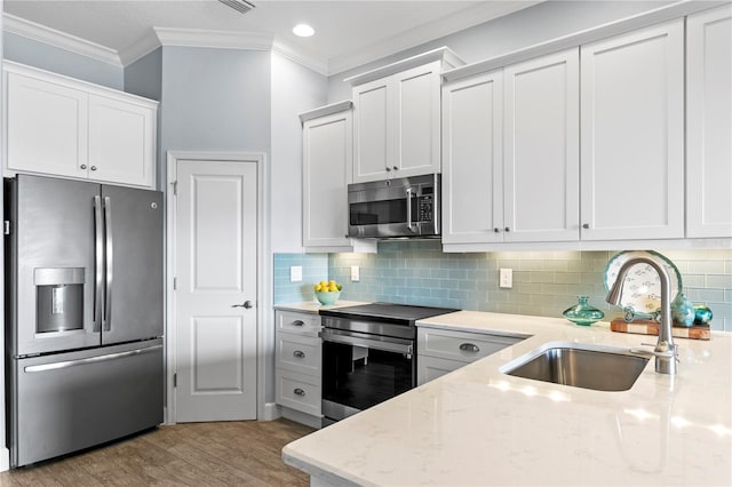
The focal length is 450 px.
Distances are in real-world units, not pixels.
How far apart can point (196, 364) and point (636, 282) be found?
2.98 meters

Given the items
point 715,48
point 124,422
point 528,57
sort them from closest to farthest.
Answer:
point 715,48, point 528,57, point 124,422

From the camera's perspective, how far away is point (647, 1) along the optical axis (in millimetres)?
2562

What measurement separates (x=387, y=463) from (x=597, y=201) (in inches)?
79.2

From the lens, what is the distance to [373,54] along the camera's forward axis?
3725 millimetres

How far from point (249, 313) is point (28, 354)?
54.1 inches

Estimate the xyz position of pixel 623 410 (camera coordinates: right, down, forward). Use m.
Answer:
(0.62, 0.40, 1.09)

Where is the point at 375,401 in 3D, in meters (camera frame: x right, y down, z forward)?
(0.06, 1.03, 2.92)

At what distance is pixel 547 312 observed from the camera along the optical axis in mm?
2850

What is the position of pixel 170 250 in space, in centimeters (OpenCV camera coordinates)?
(-146, 6, 339)

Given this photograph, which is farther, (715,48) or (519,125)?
(519,125)

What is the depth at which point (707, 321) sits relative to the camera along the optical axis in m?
2.13

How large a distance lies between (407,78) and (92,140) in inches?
87.8

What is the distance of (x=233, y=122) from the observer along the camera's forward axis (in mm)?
3512

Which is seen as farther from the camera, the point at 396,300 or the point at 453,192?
the point at 396,300

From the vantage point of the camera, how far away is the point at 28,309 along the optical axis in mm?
2680

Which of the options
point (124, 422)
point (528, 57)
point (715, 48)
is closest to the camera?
point (715, 48)

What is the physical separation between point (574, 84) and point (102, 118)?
10.1 feet

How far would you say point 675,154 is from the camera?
213cm

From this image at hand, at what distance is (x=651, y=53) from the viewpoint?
7.22 ft

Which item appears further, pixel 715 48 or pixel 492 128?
pixel 492 128

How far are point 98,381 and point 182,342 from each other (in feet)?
1.95

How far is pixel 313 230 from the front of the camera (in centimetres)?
370
